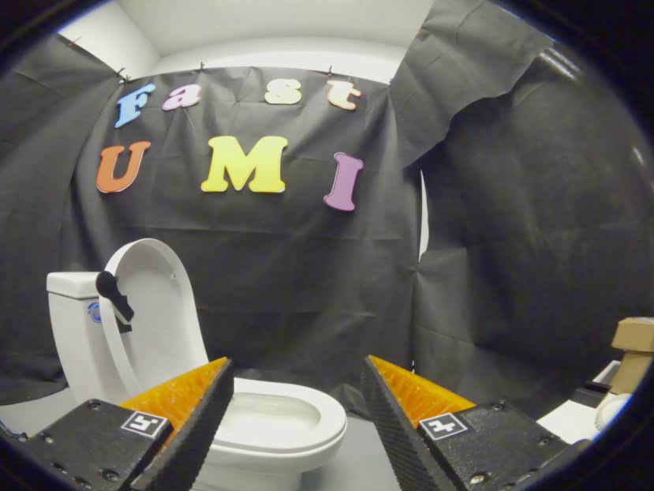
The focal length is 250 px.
how far away is the spot at (280, 171) from the camera in this shot
A rough figure will do. Spell it out. forty-four inches
Calculate the distance from the spot at (233, 188) to the spot at (268, 113). A rough figure will do. Spell it out. twenty inches
Am I right that the spot at (470, 222) is closer to the camera than the spot at (268, 113), or not? yes
What is the depth value of the spot at (239, 212)? A rough figure will do. Spell it out. forty-two inches
Guess how far the spot at (317, 141) is from the lens. A rough figure will do. Spell it out. forty-five inches
i need the depth for the spot at (276, 176)
A rough figure will do. Spell it out. forty-three inches
